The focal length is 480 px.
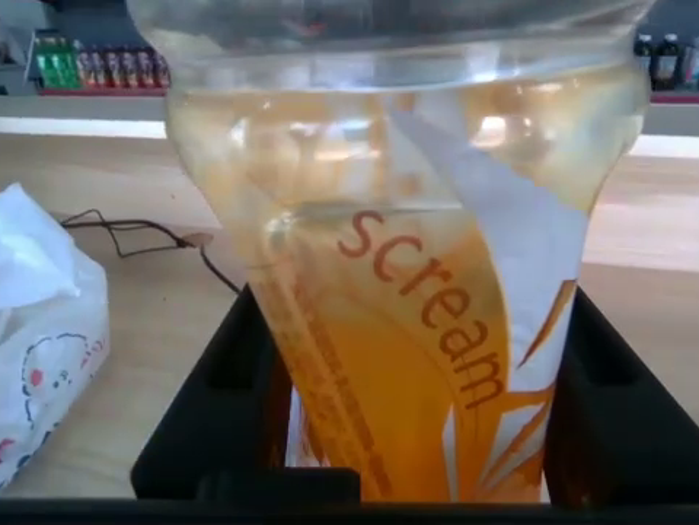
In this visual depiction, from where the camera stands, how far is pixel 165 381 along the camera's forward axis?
15.59 inches

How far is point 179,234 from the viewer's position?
676 millimetres

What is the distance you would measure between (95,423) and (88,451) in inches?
1.13

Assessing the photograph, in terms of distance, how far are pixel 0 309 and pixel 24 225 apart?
0.097 metres

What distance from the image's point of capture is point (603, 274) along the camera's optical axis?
19.25 inches

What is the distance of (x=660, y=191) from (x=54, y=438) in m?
0.581

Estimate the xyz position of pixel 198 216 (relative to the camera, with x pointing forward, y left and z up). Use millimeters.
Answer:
(684, 212, 65)

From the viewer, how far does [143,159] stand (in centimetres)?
67.0

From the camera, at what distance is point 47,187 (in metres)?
0.765

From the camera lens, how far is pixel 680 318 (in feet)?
1.380

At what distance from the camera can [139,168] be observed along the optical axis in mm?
681

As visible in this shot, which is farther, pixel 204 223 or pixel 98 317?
pixel 204 223

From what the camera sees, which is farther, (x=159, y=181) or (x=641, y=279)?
(x=159, y=181)

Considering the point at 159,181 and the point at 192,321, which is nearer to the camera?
the point at 192,321

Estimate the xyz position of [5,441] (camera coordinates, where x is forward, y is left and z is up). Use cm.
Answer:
(29.1, 20.5, -10.7)

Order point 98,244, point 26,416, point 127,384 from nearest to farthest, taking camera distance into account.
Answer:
point 26,416, point 127,384, point 98,244

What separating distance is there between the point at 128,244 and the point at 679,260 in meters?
0.670

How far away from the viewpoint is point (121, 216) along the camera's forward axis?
2.411 ft

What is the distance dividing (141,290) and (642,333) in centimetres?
51.2

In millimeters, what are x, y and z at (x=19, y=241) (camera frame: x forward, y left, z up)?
(381, 257, 17)

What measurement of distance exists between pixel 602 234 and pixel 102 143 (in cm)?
66.2

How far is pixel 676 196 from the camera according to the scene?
1.533 feet

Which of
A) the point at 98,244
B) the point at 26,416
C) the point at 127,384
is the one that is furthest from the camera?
the point at 98,244
